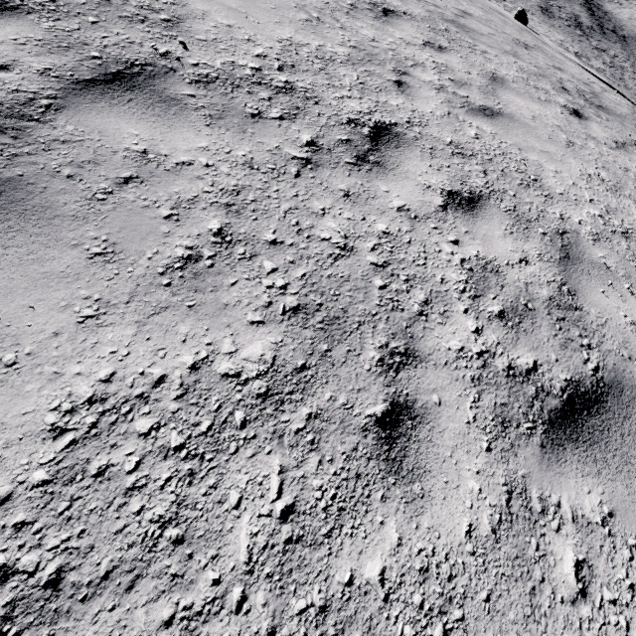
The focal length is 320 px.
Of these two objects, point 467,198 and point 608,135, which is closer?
point 467,198

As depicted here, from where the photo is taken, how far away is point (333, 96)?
3182 millimetres

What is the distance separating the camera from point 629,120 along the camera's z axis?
26.1 feet

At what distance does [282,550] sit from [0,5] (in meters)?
4.11

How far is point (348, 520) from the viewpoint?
4.58ft

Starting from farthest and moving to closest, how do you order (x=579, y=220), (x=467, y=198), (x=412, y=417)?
(x=579, y=220), (x=467, y=198), (x=412, y=417)

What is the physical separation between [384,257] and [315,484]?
154 cm

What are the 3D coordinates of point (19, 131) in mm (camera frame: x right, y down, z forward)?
(-1775, -1108, 1891)

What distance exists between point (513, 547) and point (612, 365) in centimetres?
174

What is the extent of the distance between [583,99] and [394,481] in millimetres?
9818

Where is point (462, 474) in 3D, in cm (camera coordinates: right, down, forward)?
(75, 81, 165)

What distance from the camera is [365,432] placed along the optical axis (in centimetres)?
161

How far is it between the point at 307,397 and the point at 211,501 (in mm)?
605

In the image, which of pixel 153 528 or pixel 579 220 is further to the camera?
pixel 579 220

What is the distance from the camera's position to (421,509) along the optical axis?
1505 mm

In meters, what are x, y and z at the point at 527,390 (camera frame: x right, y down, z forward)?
(1.35, 0.47, 2.06)

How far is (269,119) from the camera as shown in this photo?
105 inches

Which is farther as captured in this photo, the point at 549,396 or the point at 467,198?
the point at 467,198

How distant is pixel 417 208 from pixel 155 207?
2009 mm

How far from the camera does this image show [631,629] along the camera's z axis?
1.50 meters

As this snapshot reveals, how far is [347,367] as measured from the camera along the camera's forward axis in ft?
5.81

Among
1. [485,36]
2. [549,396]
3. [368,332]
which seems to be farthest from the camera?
[485,36]

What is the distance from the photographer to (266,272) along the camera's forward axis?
6.32 ft
